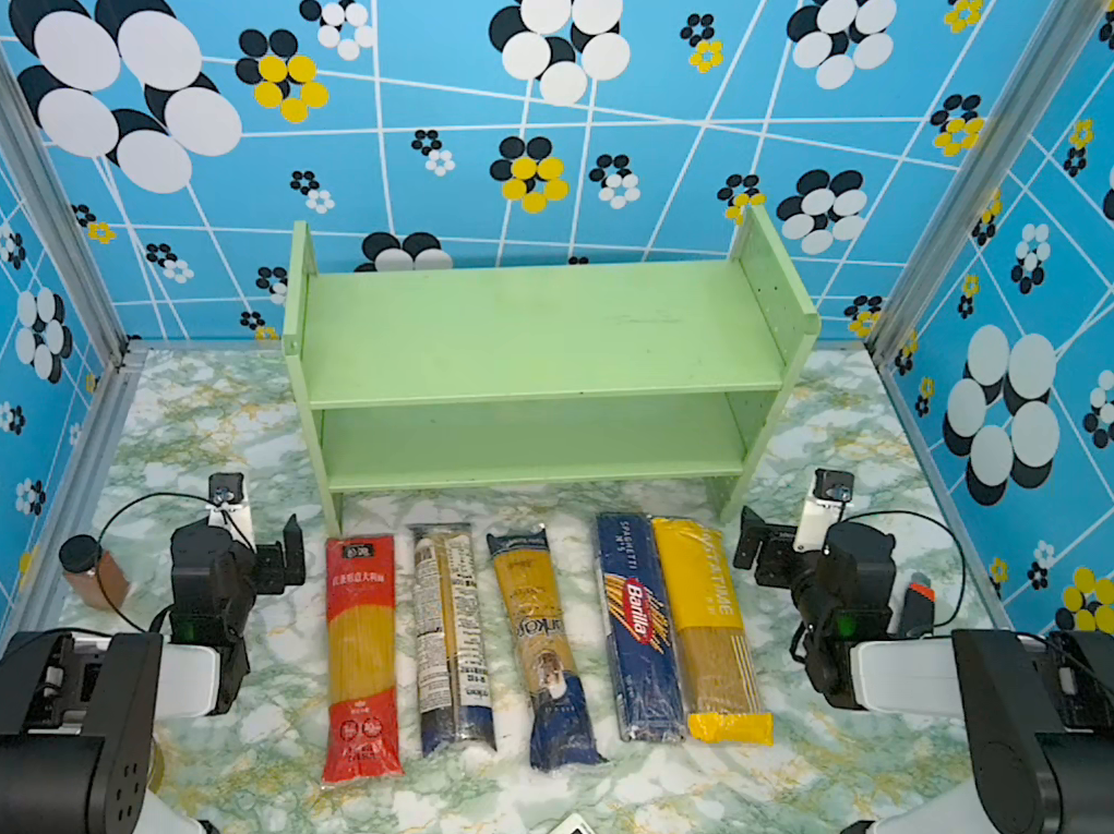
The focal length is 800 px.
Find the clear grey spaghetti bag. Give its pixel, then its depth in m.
(454, 683), 0.864 m
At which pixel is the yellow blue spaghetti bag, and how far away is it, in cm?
(560, 729), 82.6 cm
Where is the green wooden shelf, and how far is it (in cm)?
(407, 378), 80.1 cm
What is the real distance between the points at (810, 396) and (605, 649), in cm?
51.7
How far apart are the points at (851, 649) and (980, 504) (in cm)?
49.8
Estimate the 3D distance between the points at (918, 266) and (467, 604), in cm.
79.1
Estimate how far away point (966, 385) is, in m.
1.08
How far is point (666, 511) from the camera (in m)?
1.03
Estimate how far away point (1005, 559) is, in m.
1.01
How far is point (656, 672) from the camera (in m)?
0.86
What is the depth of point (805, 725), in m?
0.86
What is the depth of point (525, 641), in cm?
89.9
